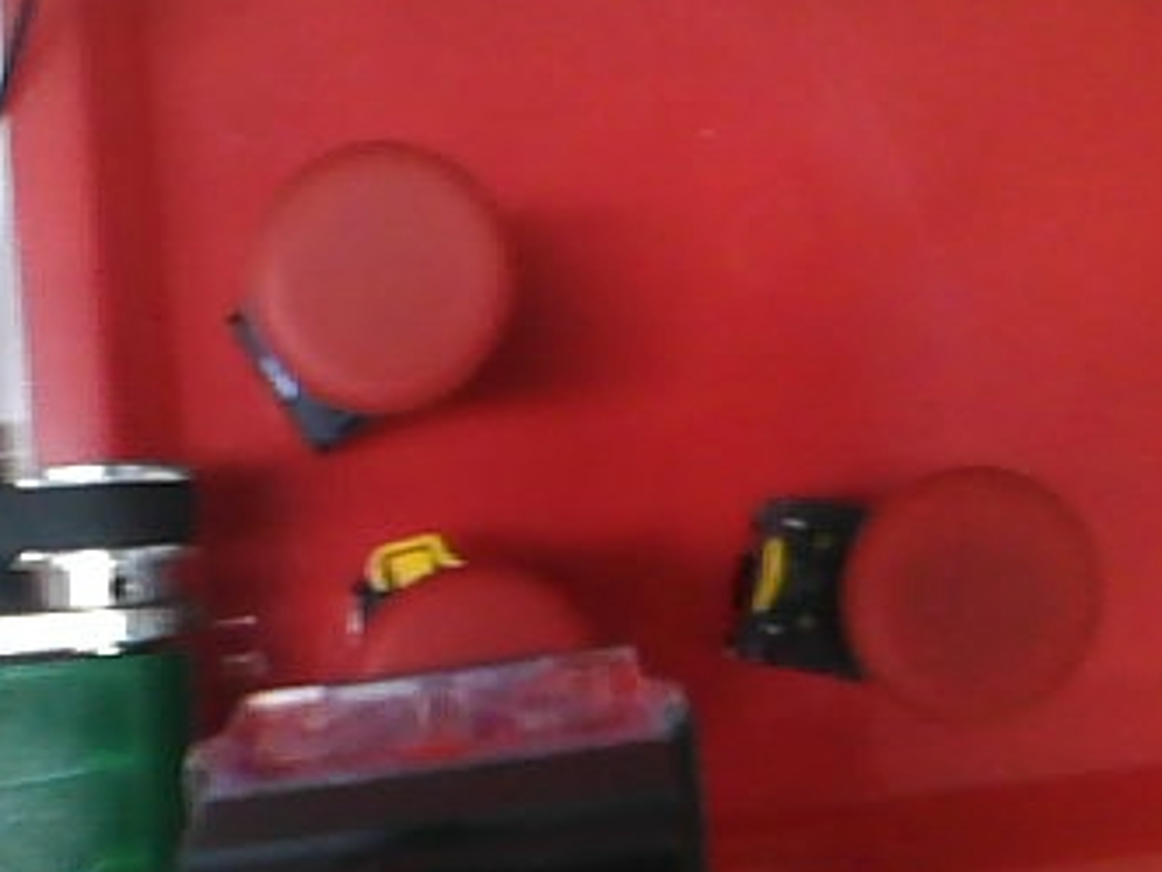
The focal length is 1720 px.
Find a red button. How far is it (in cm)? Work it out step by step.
Pixel: (974, 572)
Endpoints: (845, 595), (1100, 595)
Apparent size = 1100 - 845 = 255 px
Real size ≈ 3.7 cm
Distance from the camera = focal length × real size / apparent size = 1720 × 3.7 / 255 = 25.0 cm
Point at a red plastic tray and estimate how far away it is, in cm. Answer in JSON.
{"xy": [1083, 141], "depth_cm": 33.3}
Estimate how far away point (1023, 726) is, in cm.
32.9
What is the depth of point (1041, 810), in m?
0.323
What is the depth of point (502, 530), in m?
0.320
